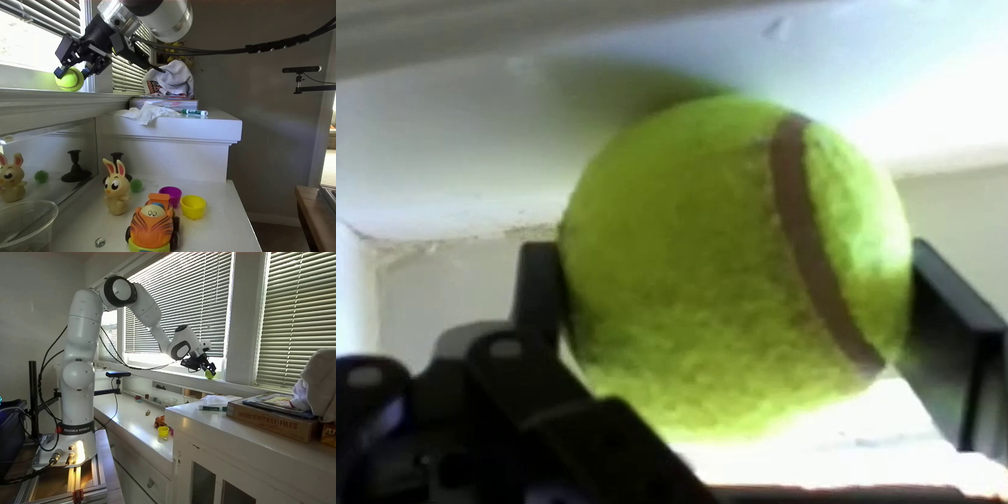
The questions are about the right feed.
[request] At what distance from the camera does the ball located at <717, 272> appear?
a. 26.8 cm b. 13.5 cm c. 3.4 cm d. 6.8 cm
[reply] b
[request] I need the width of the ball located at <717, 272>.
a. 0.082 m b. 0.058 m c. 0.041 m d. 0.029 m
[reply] b
